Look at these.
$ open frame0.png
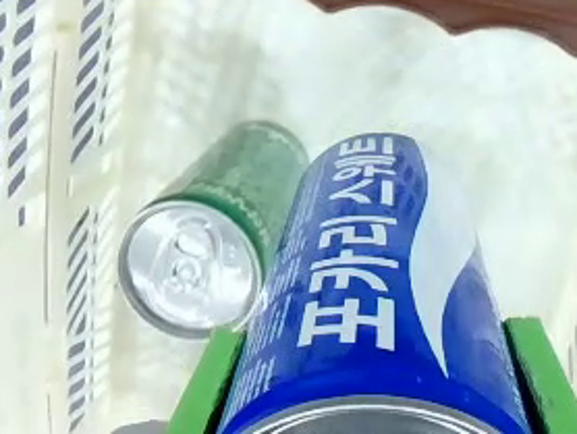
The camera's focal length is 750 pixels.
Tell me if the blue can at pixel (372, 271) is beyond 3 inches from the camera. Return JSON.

{"result": true}

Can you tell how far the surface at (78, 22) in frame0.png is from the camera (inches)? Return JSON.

{"result_in": 11.6}

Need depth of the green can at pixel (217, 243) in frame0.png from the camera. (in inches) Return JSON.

{"result_in": 9.9}

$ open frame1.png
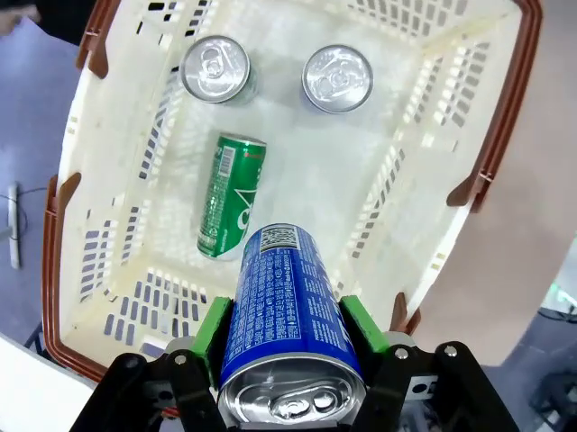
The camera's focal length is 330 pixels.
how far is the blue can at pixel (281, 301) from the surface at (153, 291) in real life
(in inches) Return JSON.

{"result_in": 10.9}

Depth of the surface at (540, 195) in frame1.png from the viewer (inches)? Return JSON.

{"result_in": 14.5}

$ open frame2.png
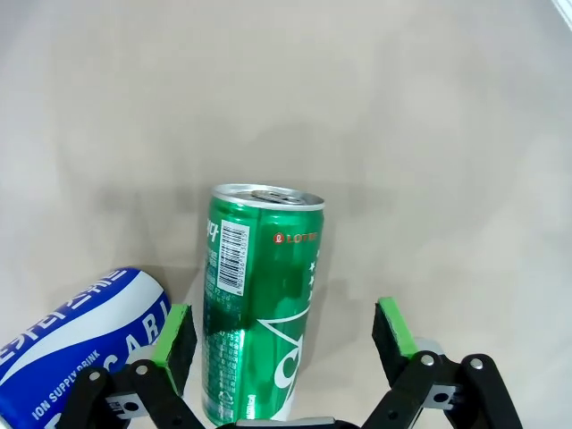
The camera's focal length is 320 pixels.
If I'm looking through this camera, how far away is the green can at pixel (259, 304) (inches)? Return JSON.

{"result_in": 5.0}

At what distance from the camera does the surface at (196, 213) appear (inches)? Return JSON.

{"result_in": 6.8}

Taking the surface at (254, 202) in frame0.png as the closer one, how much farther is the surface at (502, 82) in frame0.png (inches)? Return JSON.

{"result_in": 2.7}

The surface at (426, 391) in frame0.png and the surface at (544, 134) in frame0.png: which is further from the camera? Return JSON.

{"result": "surface at (544, 134) in frame0.png"}

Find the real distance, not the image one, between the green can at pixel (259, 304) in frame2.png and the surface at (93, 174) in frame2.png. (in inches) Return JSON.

{"result_in": 5.2}

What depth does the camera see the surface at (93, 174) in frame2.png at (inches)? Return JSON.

{"result_in": 6.8}

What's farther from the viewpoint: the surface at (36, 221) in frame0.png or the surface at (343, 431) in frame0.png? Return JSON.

{"result": "surface at (36, 221) in frame0.png"}

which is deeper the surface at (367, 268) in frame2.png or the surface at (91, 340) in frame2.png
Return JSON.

{"result": "surface at (367, 268) in frame2.png"}

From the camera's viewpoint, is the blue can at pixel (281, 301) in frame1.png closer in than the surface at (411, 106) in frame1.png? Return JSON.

{"result": true}

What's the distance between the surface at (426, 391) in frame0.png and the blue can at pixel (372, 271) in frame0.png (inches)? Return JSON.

{"result_in": 1.3}

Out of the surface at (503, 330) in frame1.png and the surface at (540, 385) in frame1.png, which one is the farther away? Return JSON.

{"result": "surface at (540, 385) in frame1.png"}

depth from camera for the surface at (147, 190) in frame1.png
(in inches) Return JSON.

{"result_in": 13.3}

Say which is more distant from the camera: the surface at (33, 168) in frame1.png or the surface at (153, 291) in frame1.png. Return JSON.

{"result": "surface at (33, 168) in frame1.png"}

